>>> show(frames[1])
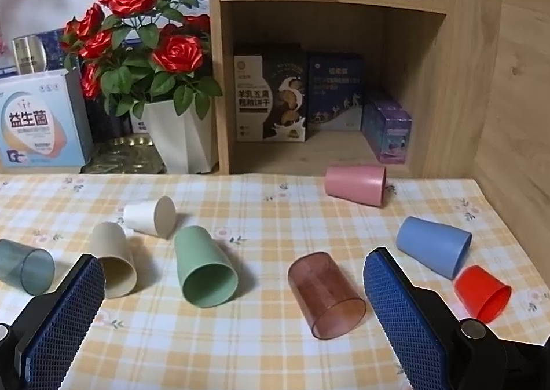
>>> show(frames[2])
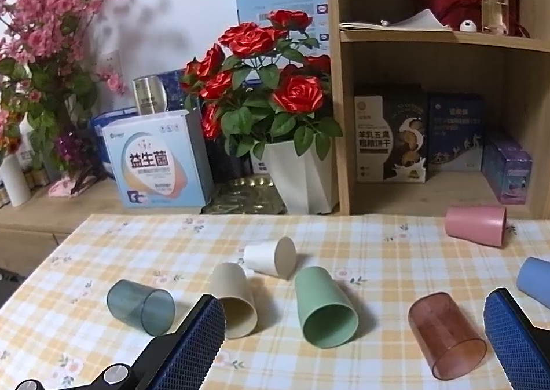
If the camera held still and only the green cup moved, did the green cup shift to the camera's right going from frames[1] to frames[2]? yes
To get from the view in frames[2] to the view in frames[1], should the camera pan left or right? right
